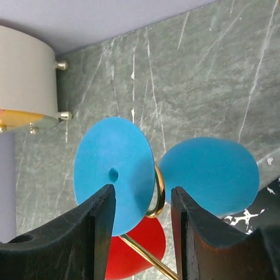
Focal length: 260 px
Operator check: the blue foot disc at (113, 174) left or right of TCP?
left
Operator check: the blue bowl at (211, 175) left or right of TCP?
right
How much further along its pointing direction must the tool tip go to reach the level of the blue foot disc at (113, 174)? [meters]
0.018 m
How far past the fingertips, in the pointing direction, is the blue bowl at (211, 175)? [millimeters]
41 mm
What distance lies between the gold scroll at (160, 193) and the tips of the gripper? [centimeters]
1.0 cm
